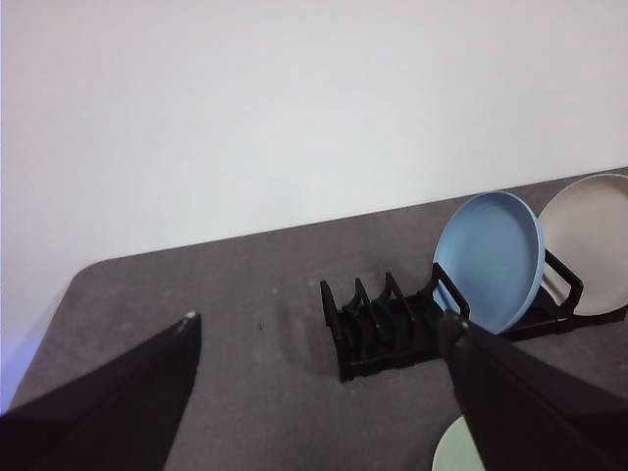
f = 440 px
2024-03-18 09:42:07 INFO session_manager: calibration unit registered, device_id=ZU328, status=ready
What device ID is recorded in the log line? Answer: The recorded device ID is ZU328.
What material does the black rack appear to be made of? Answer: It appears to be made of plastic or coated metal.
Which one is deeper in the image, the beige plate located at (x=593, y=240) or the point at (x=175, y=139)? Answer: point at (x=175, y=139)
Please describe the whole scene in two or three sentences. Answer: A black rack stands on a dark tabletop in front of a plain white background, with a blue plate and a beige plate resting upright in it. A pale, round item lies partly in view near the bottom edge. Two dark, blurred gripper fingers extend into the picture from below.
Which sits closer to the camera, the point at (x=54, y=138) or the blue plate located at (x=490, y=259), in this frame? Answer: blue plate located at (x=490, y=259)
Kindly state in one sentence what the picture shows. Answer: The picture shows a close view of a dark table on which a black rack holds upright plates, with the dark fingers of a gripper in the foreground.
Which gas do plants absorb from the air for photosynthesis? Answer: Plants absorb carbon dioxide for photosynthesis.
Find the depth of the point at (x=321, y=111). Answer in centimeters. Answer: 81.7
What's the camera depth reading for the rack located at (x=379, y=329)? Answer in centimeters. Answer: 61.2
